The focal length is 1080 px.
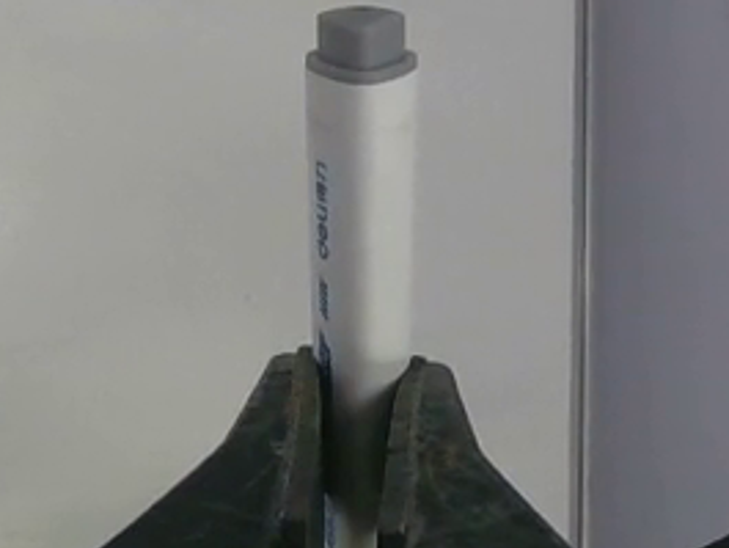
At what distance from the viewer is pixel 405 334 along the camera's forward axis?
133 millimetres

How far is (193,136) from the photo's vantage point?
0.473m

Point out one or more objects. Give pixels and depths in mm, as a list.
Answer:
- white barrel [361, 194]: 121 mm

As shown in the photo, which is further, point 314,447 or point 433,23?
point 433,23

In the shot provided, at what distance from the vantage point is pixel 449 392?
0.125 m

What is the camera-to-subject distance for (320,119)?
0.118m

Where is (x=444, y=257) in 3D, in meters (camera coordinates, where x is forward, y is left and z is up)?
(0.606, -0.045, 0.009)

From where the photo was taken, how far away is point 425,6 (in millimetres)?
596

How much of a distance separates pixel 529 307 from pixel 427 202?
0.120 metres

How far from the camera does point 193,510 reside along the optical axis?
0.092 meters

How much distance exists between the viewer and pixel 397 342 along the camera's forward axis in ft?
0.437

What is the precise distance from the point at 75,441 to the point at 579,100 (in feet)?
1.438

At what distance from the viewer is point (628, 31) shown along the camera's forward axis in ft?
2.502

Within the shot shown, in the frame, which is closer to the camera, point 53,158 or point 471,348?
point 53,158

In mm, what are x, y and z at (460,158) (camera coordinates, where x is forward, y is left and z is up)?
(621, -56, 67)

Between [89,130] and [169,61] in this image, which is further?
[169,61]

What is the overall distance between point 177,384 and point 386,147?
1.183 feet

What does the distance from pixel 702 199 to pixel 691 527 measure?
22.1 centimetres
